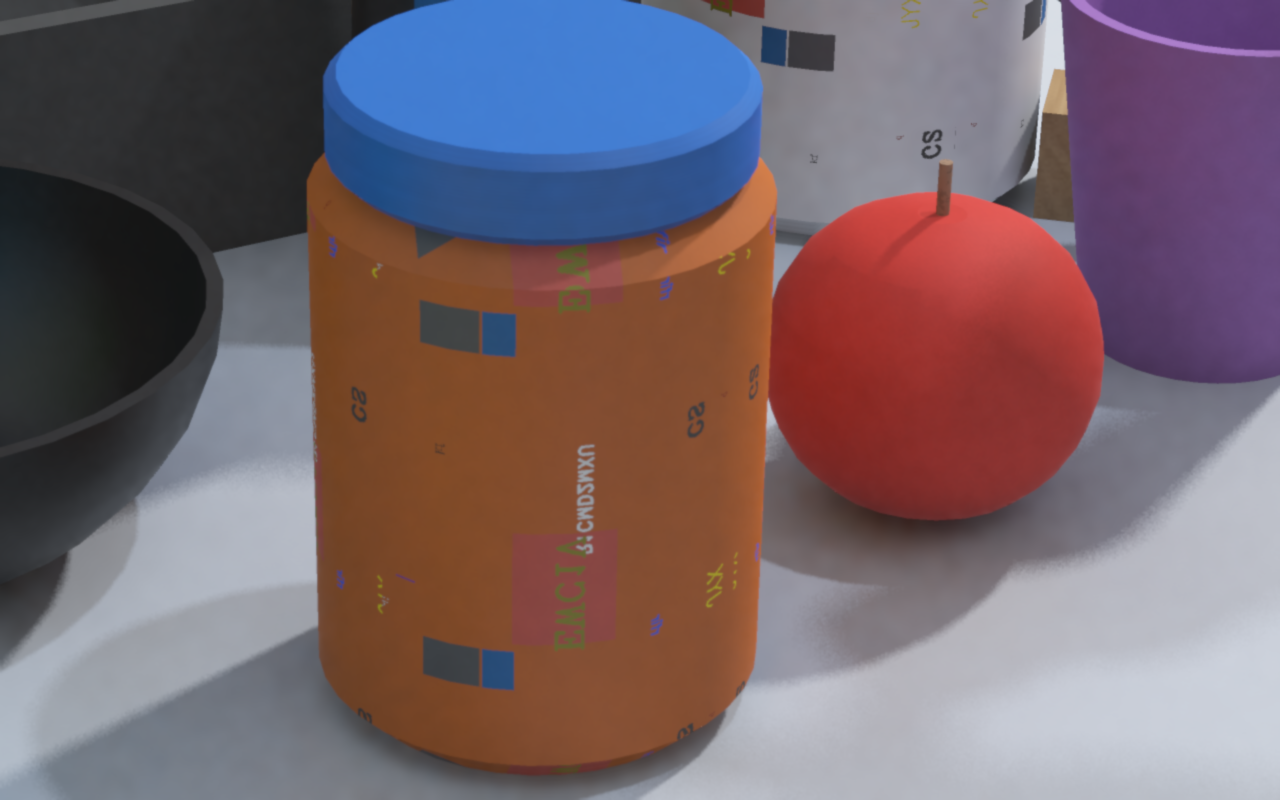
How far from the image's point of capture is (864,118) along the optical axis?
2.357 feet

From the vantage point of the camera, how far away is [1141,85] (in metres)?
0.65

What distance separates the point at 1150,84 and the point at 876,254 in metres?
0.08

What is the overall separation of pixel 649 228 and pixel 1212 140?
178 millimetres

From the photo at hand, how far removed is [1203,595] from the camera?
60.9 centimetres

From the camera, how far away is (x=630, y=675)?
54.2 centimetres

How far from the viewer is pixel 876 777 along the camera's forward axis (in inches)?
21.89

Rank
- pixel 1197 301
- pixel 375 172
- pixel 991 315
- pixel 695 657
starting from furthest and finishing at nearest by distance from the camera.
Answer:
pixel 1197 301 > pixel 991 315 > pixel 695 657 > pixel 375 172

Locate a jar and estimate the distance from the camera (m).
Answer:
(539,379), 0.513 m

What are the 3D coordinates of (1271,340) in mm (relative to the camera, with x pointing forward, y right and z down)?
(678, 126, -12)

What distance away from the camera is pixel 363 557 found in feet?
1.78

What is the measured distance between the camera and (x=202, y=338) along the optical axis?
23.16 inches

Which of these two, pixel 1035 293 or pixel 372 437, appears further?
pixel 1035 293

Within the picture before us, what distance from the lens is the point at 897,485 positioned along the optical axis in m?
0.61

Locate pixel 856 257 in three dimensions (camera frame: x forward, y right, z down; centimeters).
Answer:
(60.6, 3.9, -2.5)

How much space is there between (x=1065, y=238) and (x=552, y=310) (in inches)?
10.09

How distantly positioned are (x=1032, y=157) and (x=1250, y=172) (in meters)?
0.11

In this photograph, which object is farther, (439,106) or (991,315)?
(991,315)
